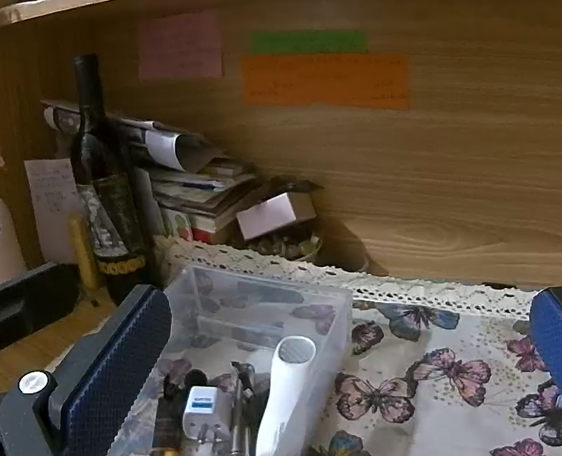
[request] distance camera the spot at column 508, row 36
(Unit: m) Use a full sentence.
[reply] The z-distance from the camera to the spot at column 508, row 36 is 0.37 metres.
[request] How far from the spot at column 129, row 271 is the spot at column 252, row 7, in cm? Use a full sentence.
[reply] The spot at column 252, row 7 and the spot at column 129, row 271 sit about 35 centimetres from each other.
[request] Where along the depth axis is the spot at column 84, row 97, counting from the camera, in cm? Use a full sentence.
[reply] The camera sees the spot at column 84, row 97 at a depth of 42 centimetres.
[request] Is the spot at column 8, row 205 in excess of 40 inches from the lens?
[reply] Nope.
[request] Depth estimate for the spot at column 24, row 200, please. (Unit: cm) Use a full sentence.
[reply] Along the camera's viewing axis, the spot at column 24, row 200 is 51 centimetres out.
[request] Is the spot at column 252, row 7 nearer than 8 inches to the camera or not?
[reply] Nope.
